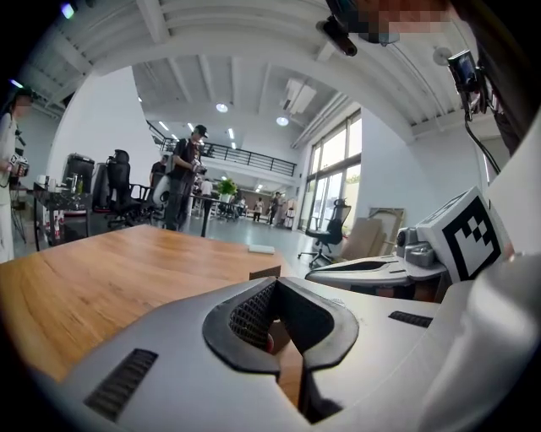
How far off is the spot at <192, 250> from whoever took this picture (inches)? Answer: 22.1 inches or so.
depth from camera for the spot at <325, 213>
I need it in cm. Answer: The camera is 408.1 centimetres from the spot at <325, 213>.
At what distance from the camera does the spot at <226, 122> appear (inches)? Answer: The depth is 204.6 inches.
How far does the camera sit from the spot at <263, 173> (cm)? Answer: Around 566.4 centimetres.
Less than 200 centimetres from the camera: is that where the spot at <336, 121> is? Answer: Nope
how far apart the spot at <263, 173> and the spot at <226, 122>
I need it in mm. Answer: 3186 millimetres
